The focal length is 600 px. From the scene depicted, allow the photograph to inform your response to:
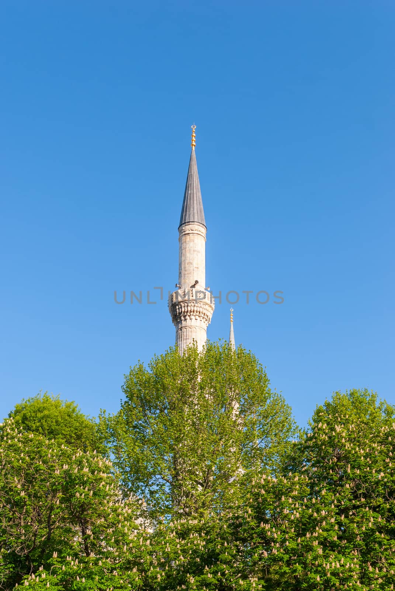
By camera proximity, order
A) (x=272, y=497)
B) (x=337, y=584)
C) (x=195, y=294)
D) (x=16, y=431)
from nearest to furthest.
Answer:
(x=337, y=584) < (x=272, y=497) < (x=16, y=431) < (x=195, y=294)

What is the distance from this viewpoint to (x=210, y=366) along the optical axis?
1326 inches

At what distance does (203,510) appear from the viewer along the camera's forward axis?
2633 centimetres

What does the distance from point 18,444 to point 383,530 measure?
13788 millimetres

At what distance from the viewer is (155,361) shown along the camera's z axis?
34594mm

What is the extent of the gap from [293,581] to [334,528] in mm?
2139

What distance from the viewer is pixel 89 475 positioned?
20.1 meters

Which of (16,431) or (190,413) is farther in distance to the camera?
(190,413)

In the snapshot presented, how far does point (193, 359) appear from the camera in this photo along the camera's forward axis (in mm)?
33906

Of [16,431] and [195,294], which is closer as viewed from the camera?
[16,431]

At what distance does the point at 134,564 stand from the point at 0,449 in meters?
6.72

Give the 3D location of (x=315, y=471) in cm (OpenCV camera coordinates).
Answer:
(454, 672, 2283)

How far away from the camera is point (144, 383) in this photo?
33094 millimetres

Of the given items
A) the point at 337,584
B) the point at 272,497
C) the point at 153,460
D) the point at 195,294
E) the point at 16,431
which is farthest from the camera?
the point at 195,294

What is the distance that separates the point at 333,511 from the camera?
1991cm

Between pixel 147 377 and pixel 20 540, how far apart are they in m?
12.3

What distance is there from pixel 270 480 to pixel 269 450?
886 centimetres

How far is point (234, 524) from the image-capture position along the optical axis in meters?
21.1

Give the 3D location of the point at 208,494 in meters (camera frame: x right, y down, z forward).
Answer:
(0.53, 9.28, 27.83)

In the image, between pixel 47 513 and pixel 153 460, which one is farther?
pixel 153 460

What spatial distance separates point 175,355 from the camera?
114ft

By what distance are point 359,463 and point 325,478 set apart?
1510 mm

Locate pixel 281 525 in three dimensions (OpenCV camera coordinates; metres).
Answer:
(2.82, 7.73, 20.08)
